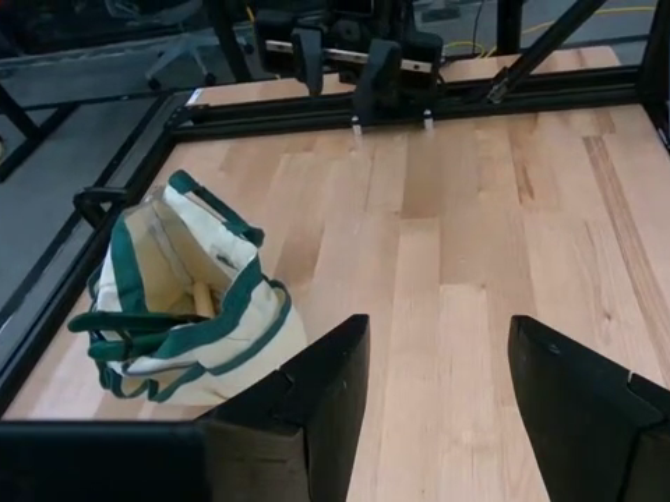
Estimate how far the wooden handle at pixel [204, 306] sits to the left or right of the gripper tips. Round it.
18 cm to the left, approximately.
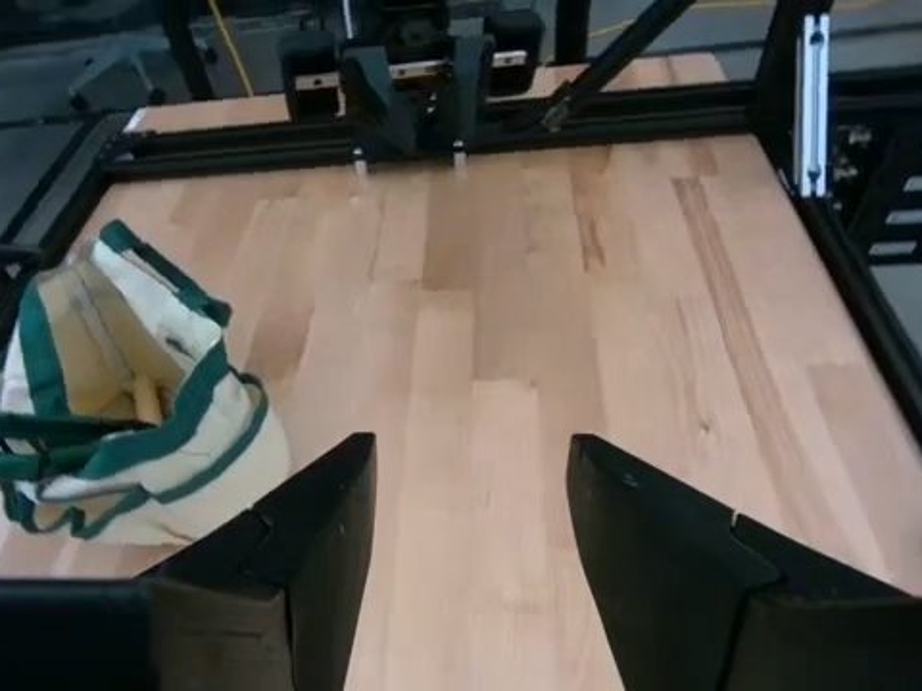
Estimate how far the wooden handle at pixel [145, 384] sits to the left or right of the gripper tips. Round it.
19 cm to the left, approximately.
